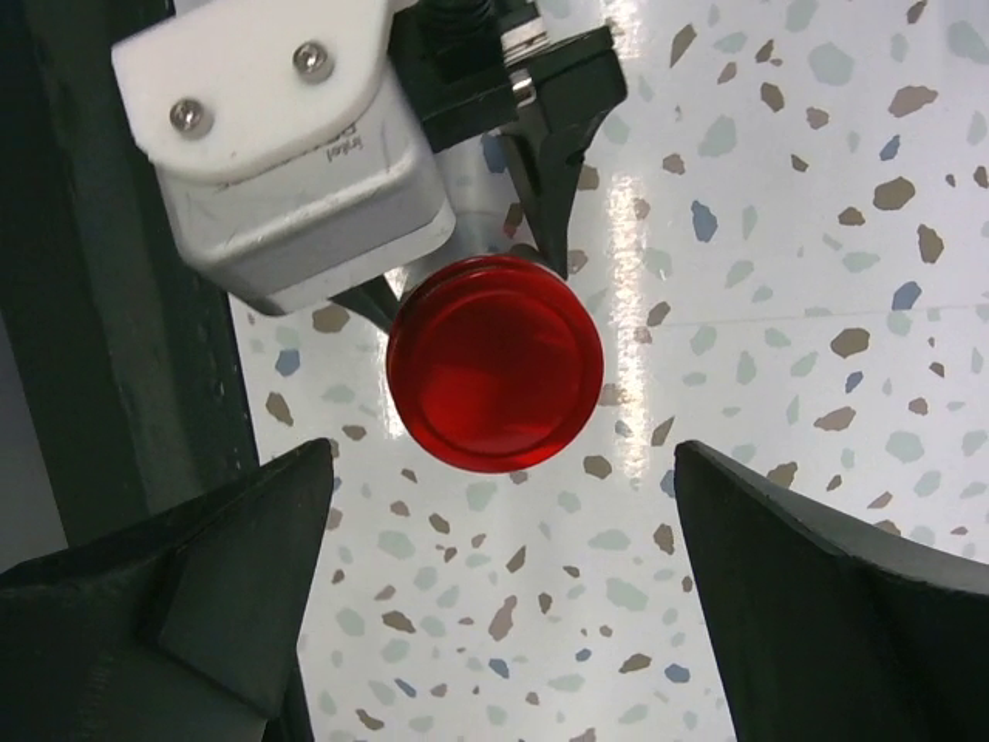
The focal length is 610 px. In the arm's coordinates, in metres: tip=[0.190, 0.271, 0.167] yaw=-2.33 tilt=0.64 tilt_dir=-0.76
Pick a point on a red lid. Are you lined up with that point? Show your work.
Red lid: at (496, 362)
Where the gripper would land, going straight down: (502, 418)
Gap right in the image ≈ -0.002 m
Gap up in the image ≈ 0.016 m
Image right, in the arm's axes = (cos(yaw), sin(yaw)) = (cos(-2.33), sin(-2.33)) = (-0.688, -0.725)
Image up, in the arm's axes = (-sin(yaw), cos(yaw)) = (0.725, -0.688)
Move = gap right × image right + gap up × image up = -0.002 × (-0.688, -0.725) + 0.016 × (0.725, -0.688) = (0.013, -0.010) m
Goal = tip + move = (0.190, 0.271) + (0.013, -0.010) = (0.203, 0.261) m
Distance to move = √(0.013² + (-0.010)²) = 0.016 m
Lined up (within 0.02 m)? 0.016 < 0.02, so yes
